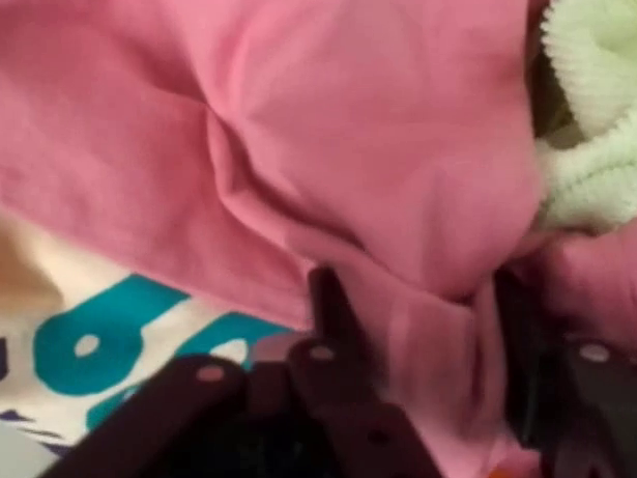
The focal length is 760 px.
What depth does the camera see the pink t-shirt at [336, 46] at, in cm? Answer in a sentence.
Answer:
In this image, the depth of the pink t-shirt at [336, 46] is roughly 14.2 cm.
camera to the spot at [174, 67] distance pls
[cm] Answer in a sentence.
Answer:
In this image, the depth of the spot at [174, 67] is roughly 15.4 cm.
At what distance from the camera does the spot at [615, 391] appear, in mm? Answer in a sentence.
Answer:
In this image, the depth of the spot at [615, 391] is roughly 118 mm.
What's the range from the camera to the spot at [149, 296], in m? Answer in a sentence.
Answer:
The estimated depth of the spot at [149, 296] from the camera is 0.168 m.
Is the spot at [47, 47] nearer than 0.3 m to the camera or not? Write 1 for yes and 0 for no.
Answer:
1
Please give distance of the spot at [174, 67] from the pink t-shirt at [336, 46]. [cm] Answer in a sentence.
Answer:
The segment joining the spot at [174, 67] and the pink t-shirt at [336, 46] has a length of 3.5 cm.
